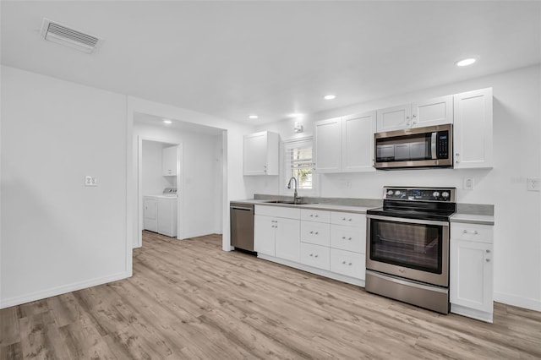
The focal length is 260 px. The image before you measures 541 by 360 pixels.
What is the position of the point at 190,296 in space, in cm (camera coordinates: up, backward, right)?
(-126, -284, -87)

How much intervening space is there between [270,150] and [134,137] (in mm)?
2648

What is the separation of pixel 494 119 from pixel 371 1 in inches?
83.3

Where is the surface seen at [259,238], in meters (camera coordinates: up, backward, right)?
(-0.96, -4.27, -0.17)

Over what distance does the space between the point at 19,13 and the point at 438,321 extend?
407 cm

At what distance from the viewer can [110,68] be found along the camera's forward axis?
2.67 m

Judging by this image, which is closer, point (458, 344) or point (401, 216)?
point (458, 344)

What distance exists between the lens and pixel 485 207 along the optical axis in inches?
110

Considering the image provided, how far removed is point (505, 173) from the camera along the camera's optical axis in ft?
8.88

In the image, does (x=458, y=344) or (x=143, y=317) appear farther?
(x=143, y=317)

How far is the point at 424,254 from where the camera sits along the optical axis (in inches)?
103

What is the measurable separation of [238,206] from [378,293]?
2597 millimetres

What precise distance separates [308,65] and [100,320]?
3070 mm

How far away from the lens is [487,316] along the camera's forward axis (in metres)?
2.33

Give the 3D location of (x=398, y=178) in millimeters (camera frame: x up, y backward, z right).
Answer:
(16, -3383, 1657)

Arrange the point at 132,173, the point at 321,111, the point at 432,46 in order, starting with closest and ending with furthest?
the point at 432,46, the point at 132,173, the point at 321,111

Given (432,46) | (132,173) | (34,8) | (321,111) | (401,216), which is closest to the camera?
(34,8)

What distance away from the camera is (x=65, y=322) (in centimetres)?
233

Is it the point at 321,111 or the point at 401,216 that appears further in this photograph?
the point at 321,111

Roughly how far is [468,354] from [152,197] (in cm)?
625

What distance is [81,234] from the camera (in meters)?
3.08

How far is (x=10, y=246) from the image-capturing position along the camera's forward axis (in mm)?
2615

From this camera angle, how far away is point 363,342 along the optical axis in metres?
2.03
